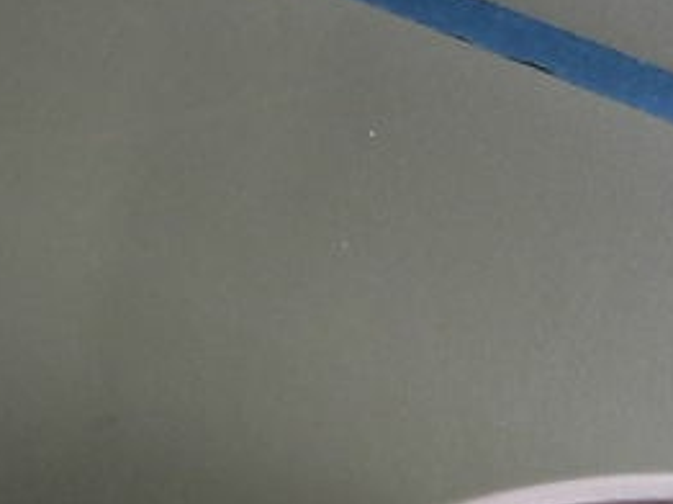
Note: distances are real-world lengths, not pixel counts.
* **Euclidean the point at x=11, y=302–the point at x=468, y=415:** 103 mm.
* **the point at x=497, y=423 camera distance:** 257 mm.
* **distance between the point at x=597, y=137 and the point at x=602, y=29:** 23 mm.
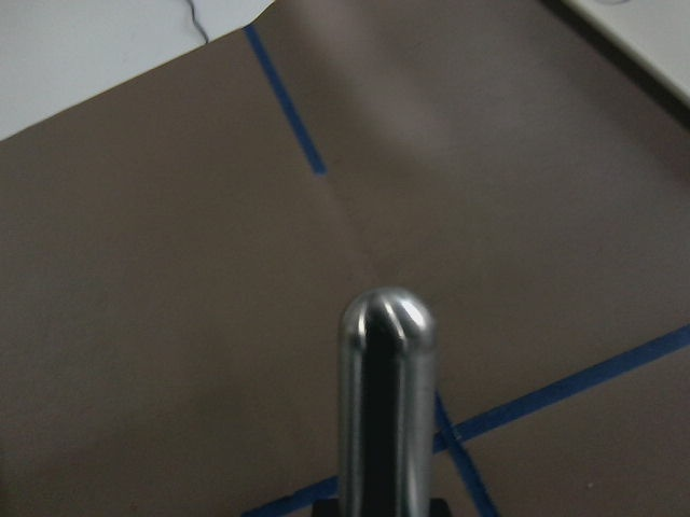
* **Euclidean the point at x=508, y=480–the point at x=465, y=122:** 233 mm.
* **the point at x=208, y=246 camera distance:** 366 mm.
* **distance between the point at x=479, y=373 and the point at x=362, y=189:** 145 mm.
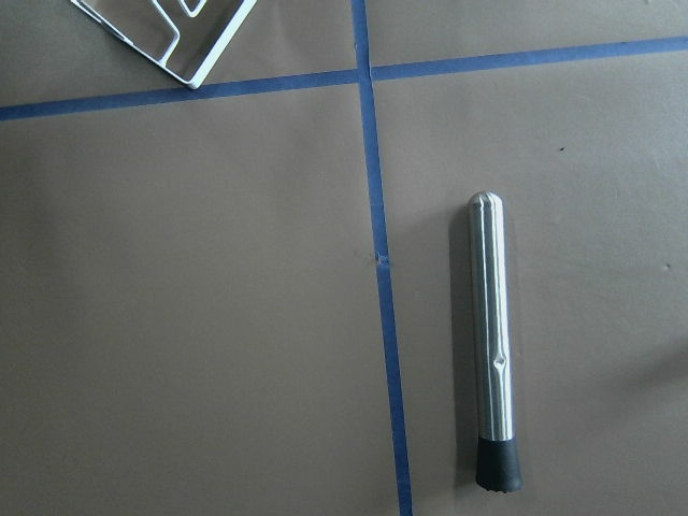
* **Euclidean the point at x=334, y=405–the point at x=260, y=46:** 267 mm.
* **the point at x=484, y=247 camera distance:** 350 mm.
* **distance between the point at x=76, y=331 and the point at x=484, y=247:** 303 mm.
